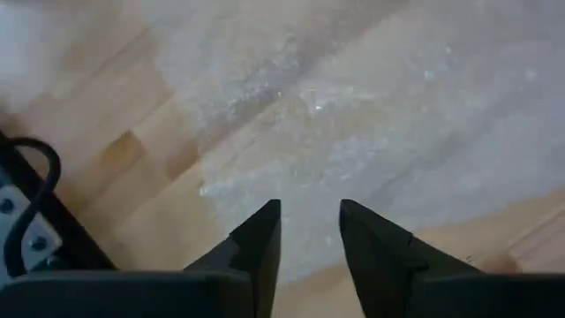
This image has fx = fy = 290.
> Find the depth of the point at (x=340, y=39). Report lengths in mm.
194 mm
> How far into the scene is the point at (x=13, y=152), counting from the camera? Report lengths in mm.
185 mm
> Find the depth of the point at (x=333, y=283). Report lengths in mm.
208 mm
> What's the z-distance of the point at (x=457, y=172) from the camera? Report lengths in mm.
206 mm
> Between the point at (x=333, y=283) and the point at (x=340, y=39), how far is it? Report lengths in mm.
173 mm
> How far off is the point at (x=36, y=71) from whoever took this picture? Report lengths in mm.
187 mm
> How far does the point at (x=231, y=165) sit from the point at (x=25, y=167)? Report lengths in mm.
134 mm
